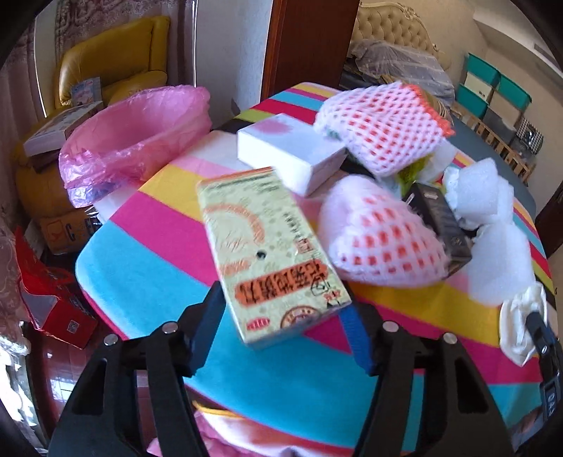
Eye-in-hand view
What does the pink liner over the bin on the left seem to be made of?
Thin plastic
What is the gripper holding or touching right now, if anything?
A box with a green and orange front
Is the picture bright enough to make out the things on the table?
Yes, the scene is well lit and the items on the table are easy to make out.
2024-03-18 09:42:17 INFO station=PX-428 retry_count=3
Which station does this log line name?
The log line names station PX-428.
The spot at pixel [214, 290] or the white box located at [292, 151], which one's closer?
The spot at pixel [214, 290].
